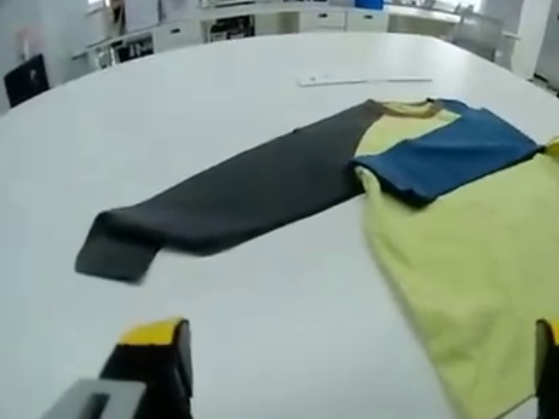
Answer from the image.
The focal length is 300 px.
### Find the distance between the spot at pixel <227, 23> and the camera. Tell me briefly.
I'd estimate 389.7 cm.

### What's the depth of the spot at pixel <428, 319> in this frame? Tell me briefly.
About 18.1 cm.

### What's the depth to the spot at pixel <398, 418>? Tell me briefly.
About 13.6 cm from the camera.

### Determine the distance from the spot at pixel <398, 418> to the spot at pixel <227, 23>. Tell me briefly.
484.2 cm

